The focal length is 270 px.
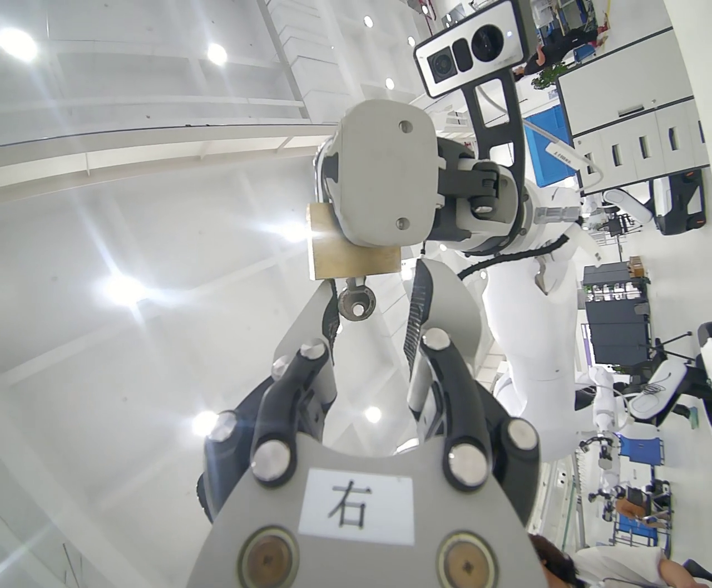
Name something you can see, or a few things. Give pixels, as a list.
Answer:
- padlock (334,253)
- small silver key (356,303)

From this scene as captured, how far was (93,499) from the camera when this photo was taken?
80.38 inches
